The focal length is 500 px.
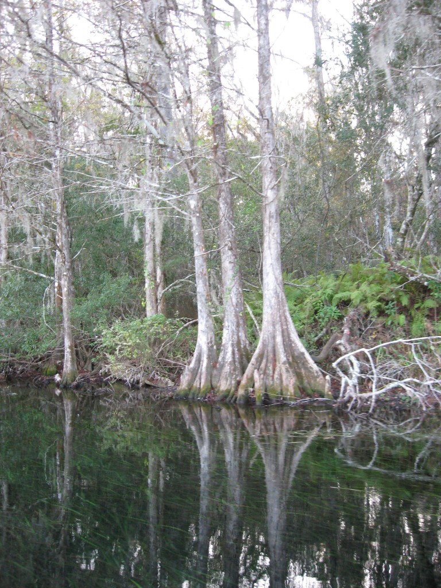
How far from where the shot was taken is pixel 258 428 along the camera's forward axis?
298 inches

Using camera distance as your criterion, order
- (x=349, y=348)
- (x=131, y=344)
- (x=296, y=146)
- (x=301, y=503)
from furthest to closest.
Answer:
(x=296, y=146), (x=131, y=344), (x=349, y=348), (x=301, y=503)

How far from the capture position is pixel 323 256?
1555 cm

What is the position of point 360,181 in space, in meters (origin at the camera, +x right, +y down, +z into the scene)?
(4.02, -3.24, 14.48)

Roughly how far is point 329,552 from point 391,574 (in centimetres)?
46

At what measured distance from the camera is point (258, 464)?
18.9ft

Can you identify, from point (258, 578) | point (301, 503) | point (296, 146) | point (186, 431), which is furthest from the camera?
point (296, 146)

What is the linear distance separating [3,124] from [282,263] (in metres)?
8.22

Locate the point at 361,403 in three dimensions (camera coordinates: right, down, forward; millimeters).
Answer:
(2423, 1880, 8664)

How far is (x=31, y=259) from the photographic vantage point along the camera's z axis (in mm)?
13016

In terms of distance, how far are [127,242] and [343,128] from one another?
6931 mm

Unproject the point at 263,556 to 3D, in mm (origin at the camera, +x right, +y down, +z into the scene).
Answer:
(308, 1865, 3586)

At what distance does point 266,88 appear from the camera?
32.2 ft

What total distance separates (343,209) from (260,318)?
4.99 metres

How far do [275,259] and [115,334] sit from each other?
16.1 ft

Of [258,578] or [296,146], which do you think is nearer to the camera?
[258,578]

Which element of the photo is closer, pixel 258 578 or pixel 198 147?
pixel 258 578

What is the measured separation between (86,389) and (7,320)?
385cm

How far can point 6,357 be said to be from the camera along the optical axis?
1474cm

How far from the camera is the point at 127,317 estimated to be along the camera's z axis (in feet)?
47.3

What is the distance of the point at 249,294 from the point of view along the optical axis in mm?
13062

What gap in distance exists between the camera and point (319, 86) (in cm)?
1360

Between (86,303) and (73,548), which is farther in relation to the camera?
(86,303)
